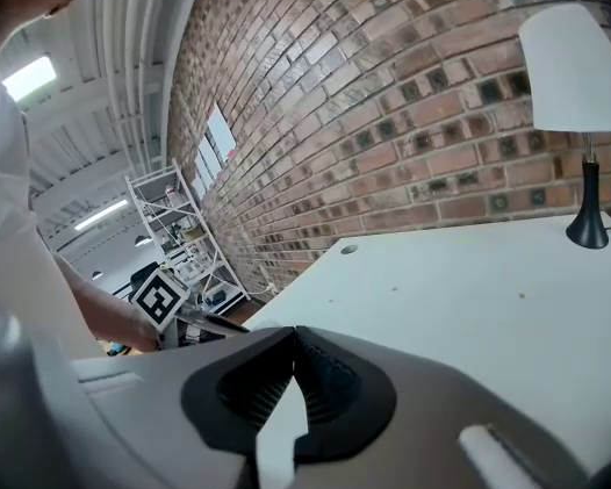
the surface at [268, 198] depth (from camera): 0.860 m
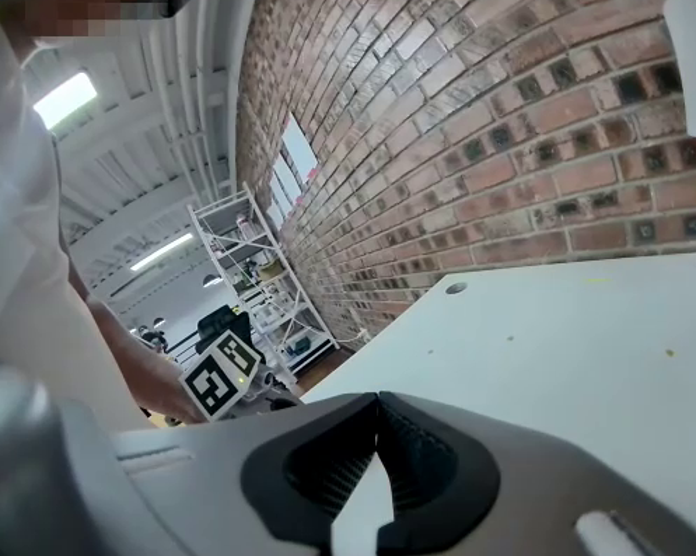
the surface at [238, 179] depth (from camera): 2.425 m
